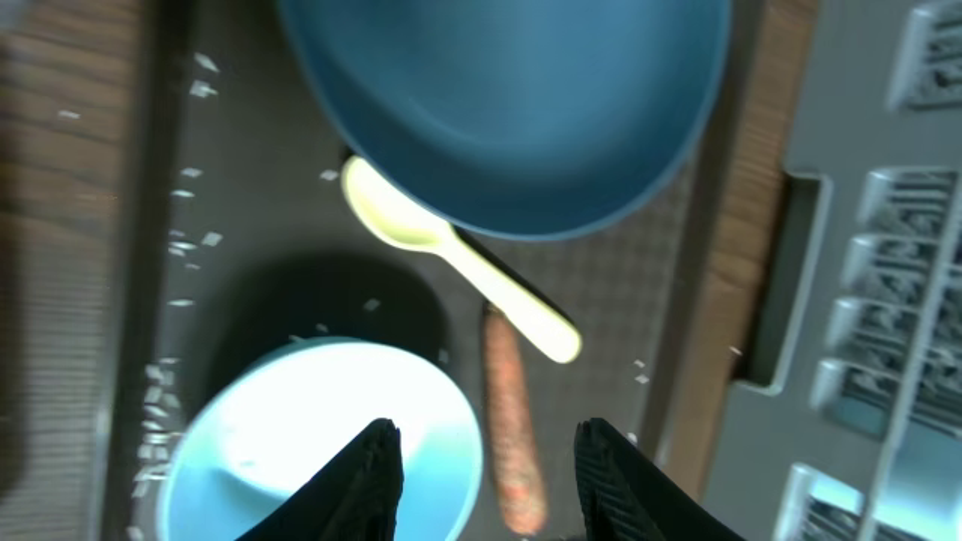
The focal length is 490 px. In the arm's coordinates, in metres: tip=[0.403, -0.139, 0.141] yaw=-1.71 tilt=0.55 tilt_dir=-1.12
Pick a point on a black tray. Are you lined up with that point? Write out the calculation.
Black tray: pixel (278, 286)
Where the gripper would land: (338, 298)
Gap right in the image ≈ -0.024 m
Gap up in the image ≈ 0.008 m
Image right, in the arm's axes = (cos(yaw), sin(yaw)) = (cos(-1.71), sin(-1.71)) = (-0.139, -0.990)
Image up, in the arm's axes = (-sin(yaw), cos(yaw)) = (0.990, -0.139)
Move = gap right × image right + gap up × image up = -0.024 × (-0.139, -0.990) + 0.008 × (0.990, -0.139) = (0.011, 0.023) m
Goal = tip + move = (0.403, -0.139) + (0.011, 0.023) = (0.414, -0.116) m
Length of the move = √(0.011² + 0.023²) = 0.025 m
Lined up (within 0.02 m)? 0.025 ≥ 0.02, so no
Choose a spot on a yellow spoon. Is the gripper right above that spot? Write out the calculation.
Yellow spoon: pixel (402, 224)
Where the gripper would land: (338, 298)
Gap right in the image ≈ 0.028 m
Gap up in the image ≈ 0.034 m
Image right, in the arm's axes = (cos(yaw), sin(yaw)) = (cos(-1.71), sin(-1.71)) = (-0.139, -0.990)
Image up, in the arm's axes = (-sin(yaw), cos(yaw)) = (0.990, -0.139)
Move = gap right × image right + gap up × image up = 0.028 × (-0.139, -0.990) + 0.034 × (0.990, -0.139) = (0.030, -0.032) m
Goal = tip + move = (0.403, -0.139) + (0.030, -0.032) = (0.433, -0.171) m
Length of the move = √(0.030² + (-0.032)²) = 0.044 m
Lined up (within 0.02 m)? 0.044 ≥ 0.02, so no
